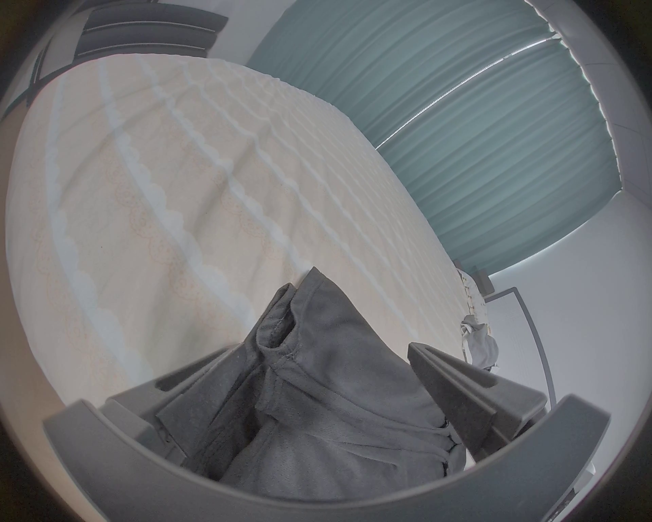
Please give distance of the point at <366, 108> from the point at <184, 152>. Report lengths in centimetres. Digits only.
159.5

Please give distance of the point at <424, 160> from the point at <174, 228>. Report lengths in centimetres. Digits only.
165.6

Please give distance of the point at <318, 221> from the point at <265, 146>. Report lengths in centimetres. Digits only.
13.6

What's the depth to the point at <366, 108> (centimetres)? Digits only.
113.8

